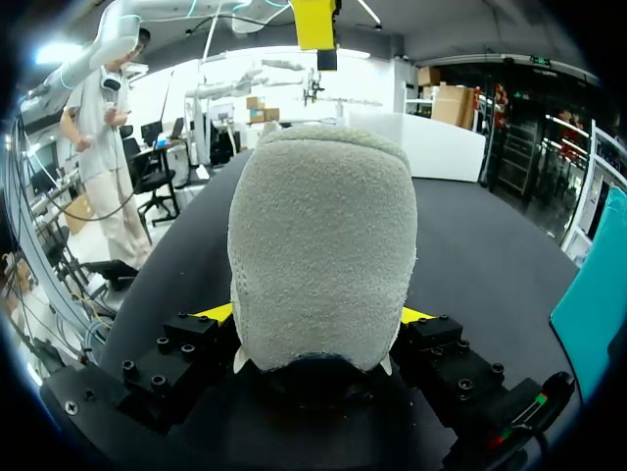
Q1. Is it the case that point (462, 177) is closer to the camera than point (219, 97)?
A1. Yes.

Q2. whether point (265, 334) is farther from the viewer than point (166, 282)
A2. No.

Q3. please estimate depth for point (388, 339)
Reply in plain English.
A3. Depth: 63 millimetres.

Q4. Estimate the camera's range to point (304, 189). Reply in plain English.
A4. About 57 millimetres from the camera.

